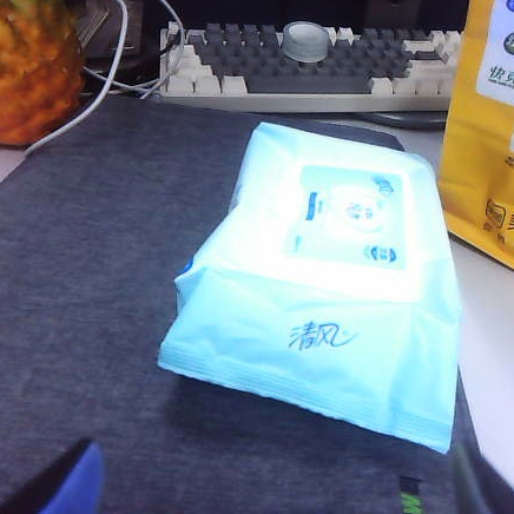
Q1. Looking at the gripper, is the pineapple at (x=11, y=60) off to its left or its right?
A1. Left

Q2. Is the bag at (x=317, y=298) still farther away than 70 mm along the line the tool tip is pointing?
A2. Yes

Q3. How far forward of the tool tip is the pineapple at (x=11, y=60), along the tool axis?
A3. About 0.321 m

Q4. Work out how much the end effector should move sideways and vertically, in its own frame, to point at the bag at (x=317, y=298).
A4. 0.005 m to the right and 0.054 m down

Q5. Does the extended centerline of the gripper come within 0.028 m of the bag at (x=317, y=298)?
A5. No

